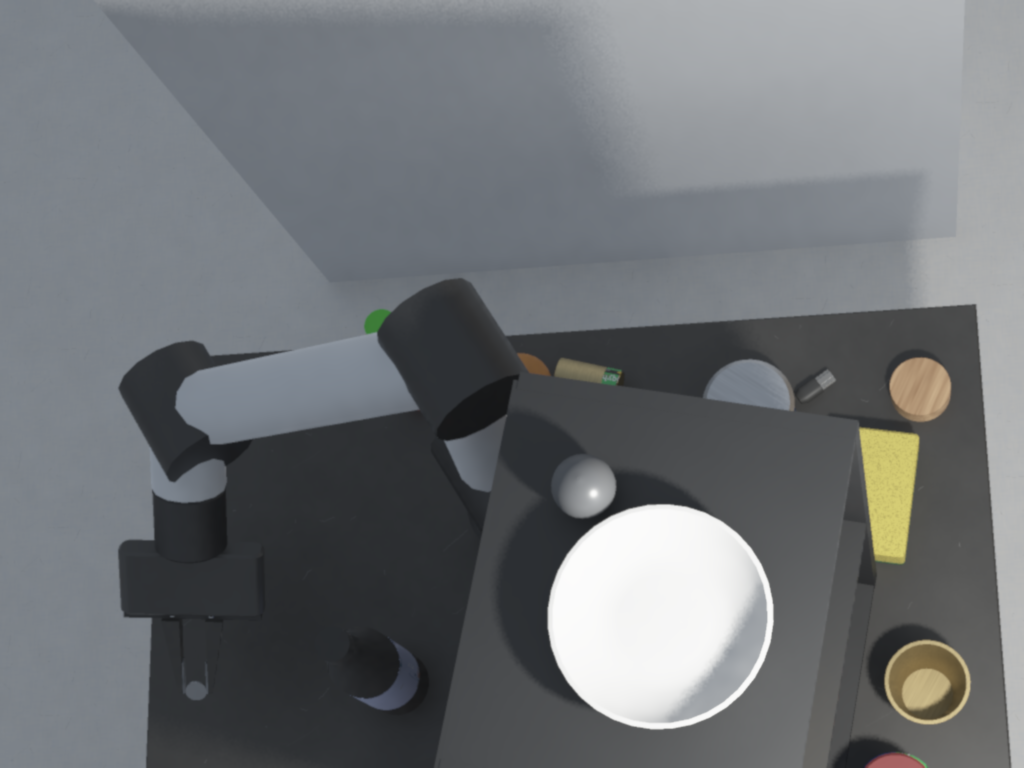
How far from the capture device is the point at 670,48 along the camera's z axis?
213.0 centimetres

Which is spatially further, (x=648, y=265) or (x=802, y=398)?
(x=648, y=265)

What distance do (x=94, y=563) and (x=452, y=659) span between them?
36.79 inches

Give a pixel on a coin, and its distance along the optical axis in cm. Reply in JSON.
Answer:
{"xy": [196, 690], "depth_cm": 191.2}

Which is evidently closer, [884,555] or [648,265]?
[884,555]

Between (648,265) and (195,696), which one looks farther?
(648,265)

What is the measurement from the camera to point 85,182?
292.1 cm

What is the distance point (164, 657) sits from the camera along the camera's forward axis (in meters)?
2.021

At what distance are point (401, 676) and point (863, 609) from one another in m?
0.418

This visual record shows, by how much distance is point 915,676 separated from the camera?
1.881 m

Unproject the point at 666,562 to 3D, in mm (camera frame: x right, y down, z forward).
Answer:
(102, 118, 1397)

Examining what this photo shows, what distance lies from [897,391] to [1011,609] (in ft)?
2.271

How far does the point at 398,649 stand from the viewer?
187.0 cm

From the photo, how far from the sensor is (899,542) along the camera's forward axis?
188.2 centimetres

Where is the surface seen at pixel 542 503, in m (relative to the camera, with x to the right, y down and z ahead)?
(0.021, 0.081, 1.428)

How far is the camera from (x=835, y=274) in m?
2.683

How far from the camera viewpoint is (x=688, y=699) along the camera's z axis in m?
1.361

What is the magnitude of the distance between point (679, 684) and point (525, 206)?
125.1 centimetres

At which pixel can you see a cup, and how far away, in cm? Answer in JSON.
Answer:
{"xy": [927, 682], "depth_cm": 187.8}
